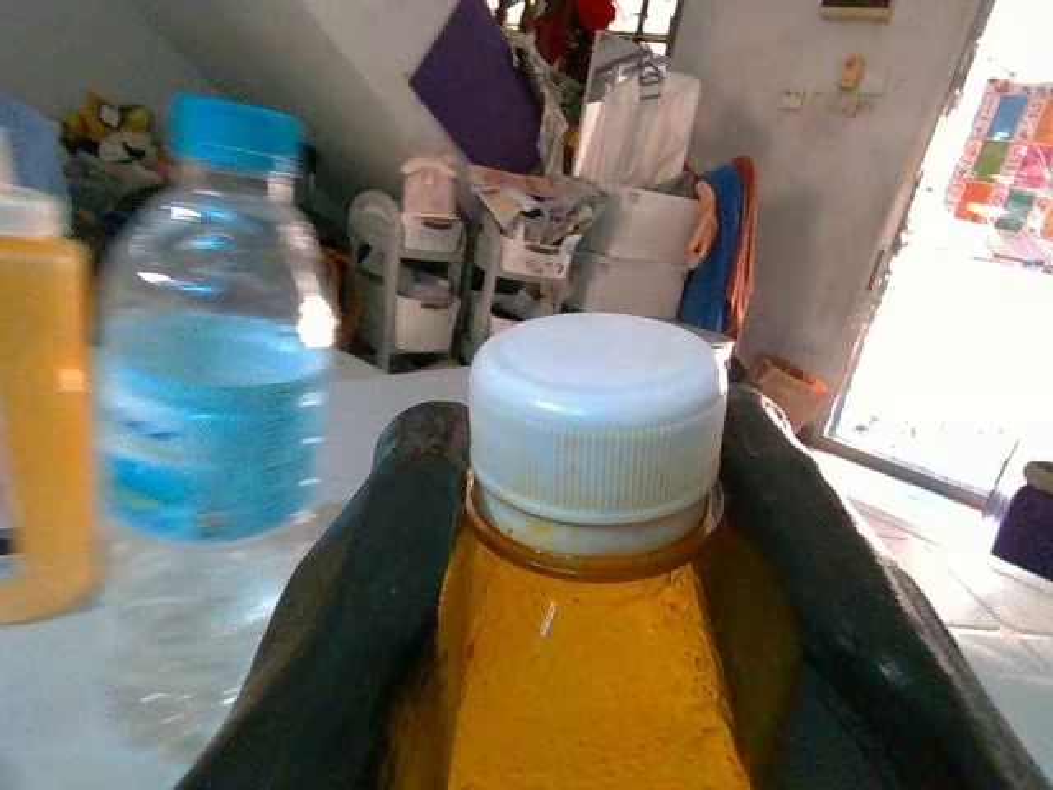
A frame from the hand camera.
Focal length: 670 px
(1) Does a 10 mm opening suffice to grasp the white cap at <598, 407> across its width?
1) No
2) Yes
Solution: 1)
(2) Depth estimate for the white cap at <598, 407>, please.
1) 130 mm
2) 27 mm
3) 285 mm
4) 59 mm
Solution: 4)
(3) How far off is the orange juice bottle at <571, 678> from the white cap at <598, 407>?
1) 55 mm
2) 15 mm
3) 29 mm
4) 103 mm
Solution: 3)
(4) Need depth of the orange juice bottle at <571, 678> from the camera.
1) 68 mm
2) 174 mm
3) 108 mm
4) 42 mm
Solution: 1)
